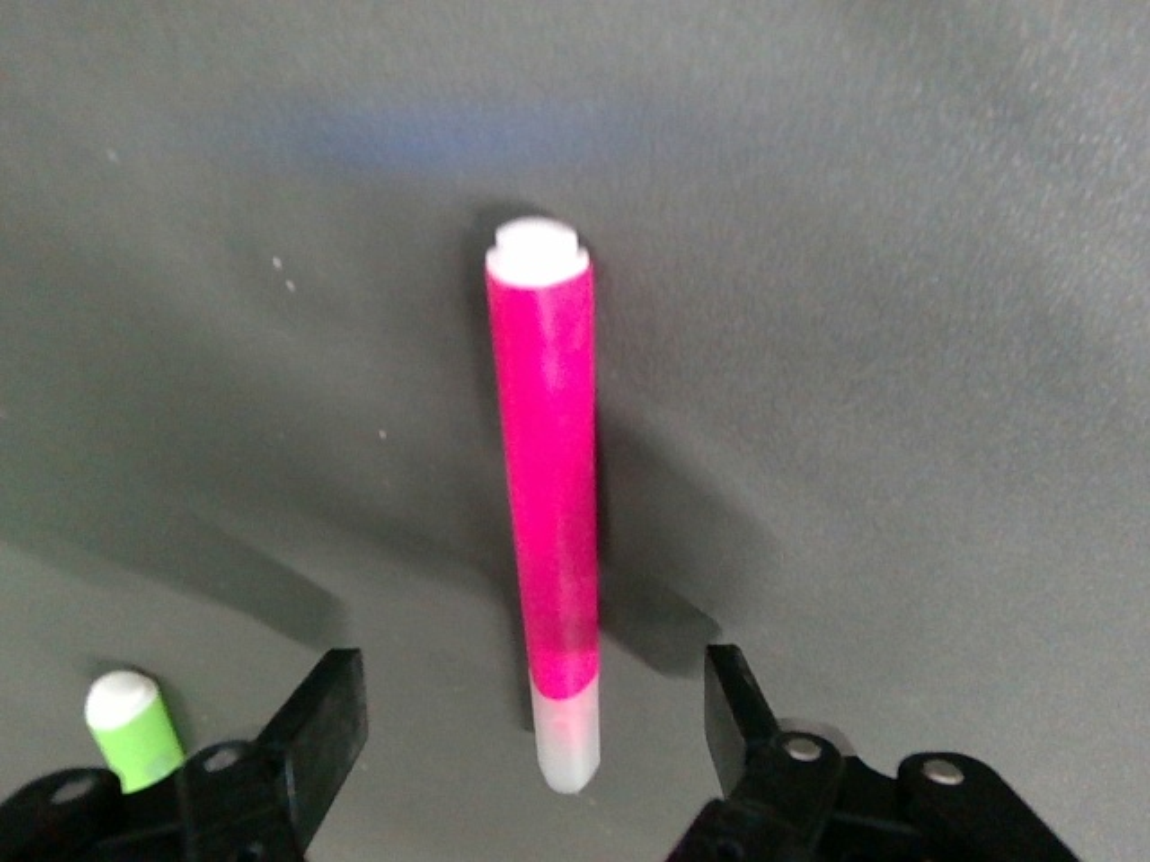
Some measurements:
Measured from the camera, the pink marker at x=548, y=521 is 11.4 centimetres away.
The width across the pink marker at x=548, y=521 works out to 1.5 centimetres.
